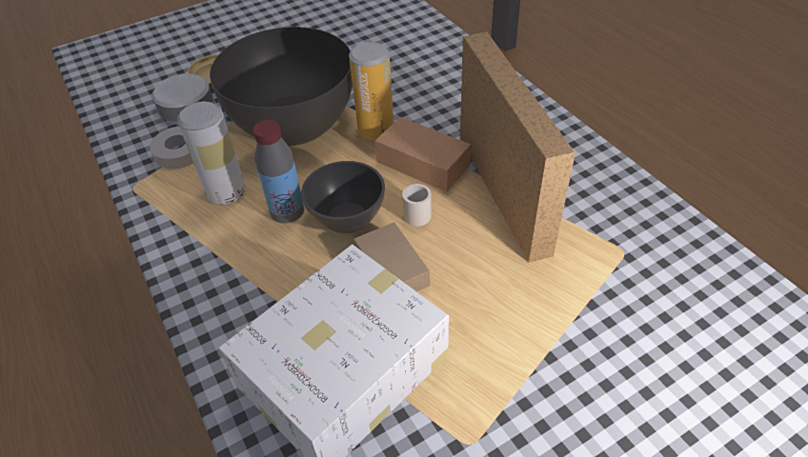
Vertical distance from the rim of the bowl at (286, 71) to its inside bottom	9.6 centimeters
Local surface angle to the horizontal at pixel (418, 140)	0°
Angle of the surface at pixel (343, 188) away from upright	32°
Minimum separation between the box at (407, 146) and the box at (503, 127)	0.6 centimeters
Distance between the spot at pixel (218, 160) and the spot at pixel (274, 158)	9.0 centimeters
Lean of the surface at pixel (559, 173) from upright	0°
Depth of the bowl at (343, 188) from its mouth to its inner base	5.0 centimeters
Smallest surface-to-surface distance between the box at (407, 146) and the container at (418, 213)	3.8 centimeters
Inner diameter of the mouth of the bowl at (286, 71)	19.5 centimeters
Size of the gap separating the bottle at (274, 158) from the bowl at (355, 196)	0.8 centimeters
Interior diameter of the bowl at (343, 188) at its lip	9.6 centimeters
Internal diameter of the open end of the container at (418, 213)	2.9 centimeters
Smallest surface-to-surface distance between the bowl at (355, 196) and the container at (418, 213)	2.2 centimeters
